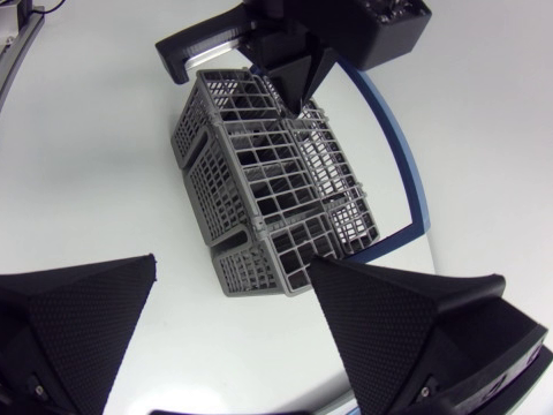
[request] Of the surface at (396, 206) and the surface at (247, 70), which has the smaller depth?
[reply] surface at (247, 70)
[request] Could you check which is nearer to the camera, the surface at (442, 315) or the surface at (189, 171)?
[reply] surface at (442, 315)
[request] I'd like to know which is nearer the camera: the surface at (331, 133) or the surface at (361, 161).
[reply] surface at (331, 133)
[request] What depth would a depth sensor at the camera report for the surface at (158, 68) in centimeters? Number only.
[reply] 33.3
